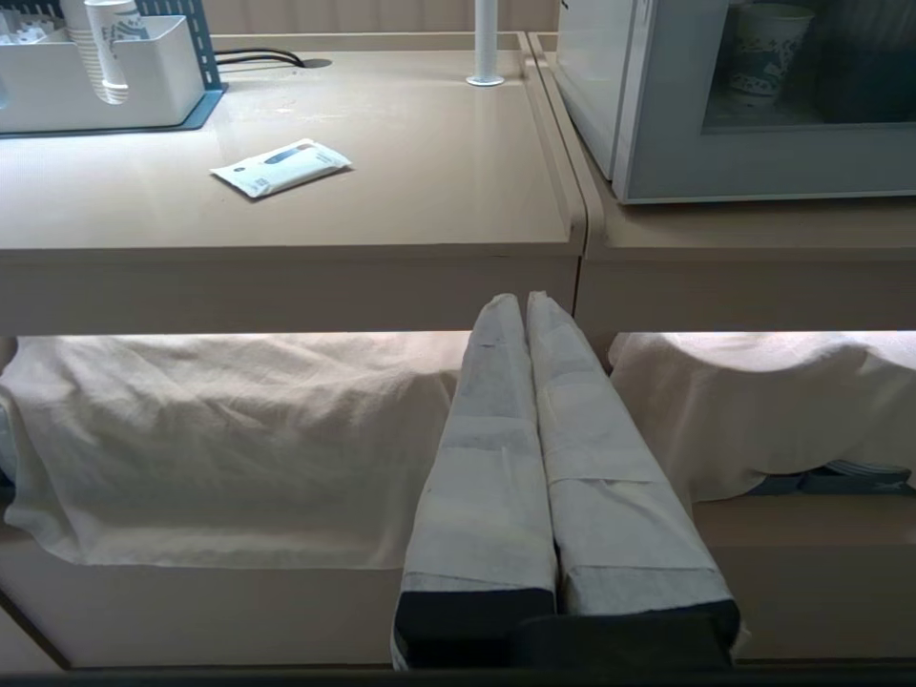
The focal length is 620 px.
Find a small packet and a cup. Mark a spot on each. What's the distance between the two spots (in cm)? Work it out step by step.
Small packet: pixel (293, 165), depth ≈ 68.3 cm
Cup: pixel (751, 89), depth ≈ 66.8 cm
Difference in the image plane ≈ 50.5 cm
Depth difference = 68.3 − 66.8 = 1.5 cm
Distance = √(difference in the image plane² + depth difference²) = √(50.5² + 1.5²) = 50.5 cm
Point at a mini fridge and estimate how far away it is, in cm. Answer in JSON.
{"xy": [798, 98], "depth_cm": 66.9}
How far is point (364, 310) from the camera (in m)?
0.600
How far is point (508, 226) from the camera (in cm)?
58.2
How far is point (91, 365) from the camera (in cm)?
89.6
